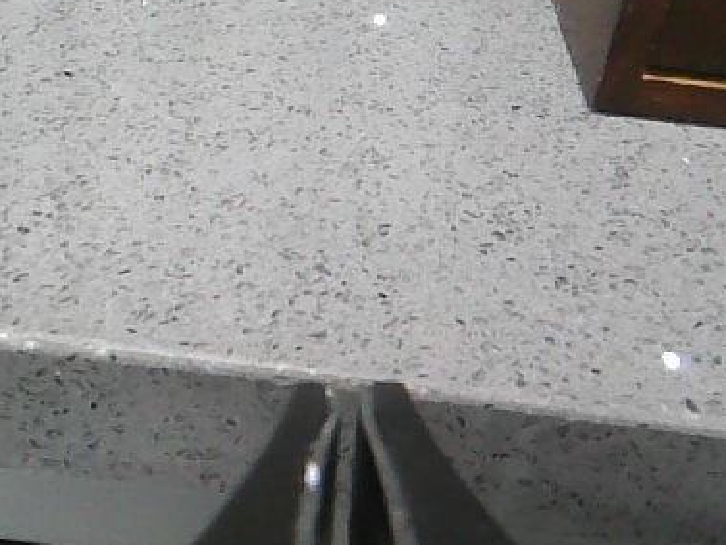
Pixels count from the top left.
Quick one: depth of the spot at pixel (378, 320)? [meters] 0.207 metres
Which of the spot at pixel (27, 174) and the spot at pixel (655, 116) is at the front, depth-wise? The spot at pixel (27, 174)
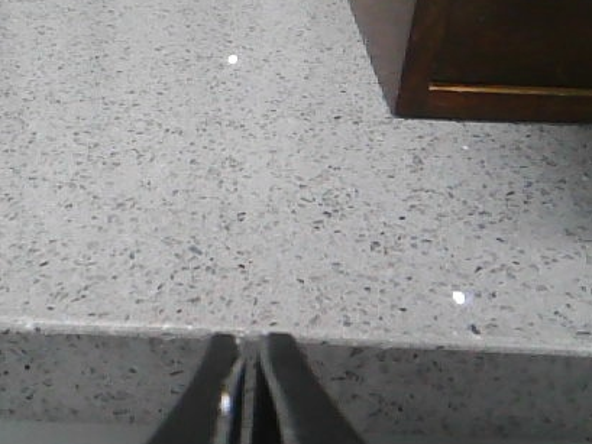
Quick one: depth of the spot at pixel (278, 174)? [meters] 0.250 metres
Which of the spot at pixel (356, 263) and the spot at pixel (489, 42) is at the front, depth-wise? The spot at pixel (356, 263)
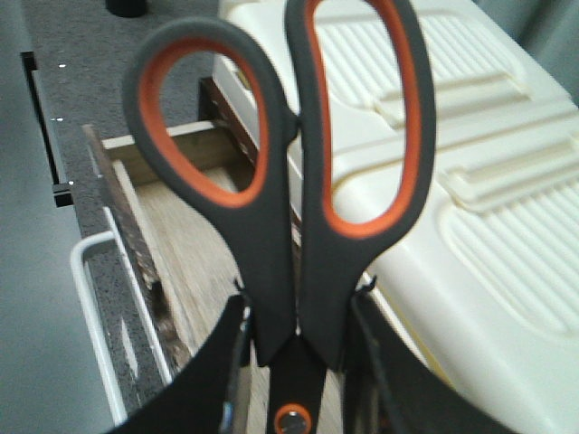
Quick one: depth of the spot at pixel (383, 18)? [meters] 0.105 metres
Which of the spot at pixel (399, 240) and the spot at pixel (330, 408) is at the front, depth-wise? The spot at pixel (399, 240)
